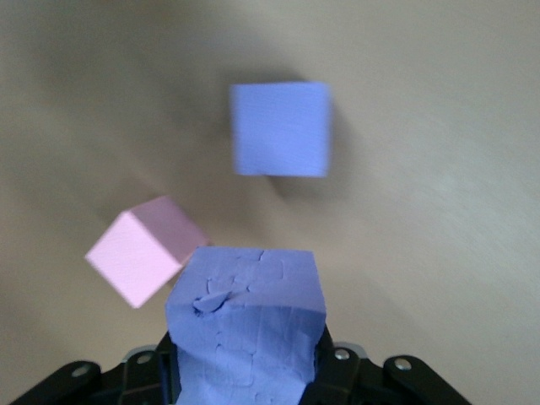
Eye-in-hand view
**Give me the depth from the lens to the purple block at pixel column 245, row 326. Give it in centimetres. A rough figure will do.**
12 centimetres

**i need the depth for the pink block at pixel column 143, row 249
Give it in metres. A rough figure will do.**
0.25 metres

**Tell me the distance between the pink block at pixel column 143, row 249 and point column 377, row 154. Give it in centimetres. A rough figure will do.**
20 centimetres

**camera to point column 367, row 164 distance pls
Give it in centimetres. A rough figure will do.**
26 centimetres

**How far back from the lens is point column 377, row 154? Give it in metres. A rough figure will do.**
0.26 metres

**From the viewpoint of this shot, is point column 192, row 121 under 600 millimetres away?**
yep

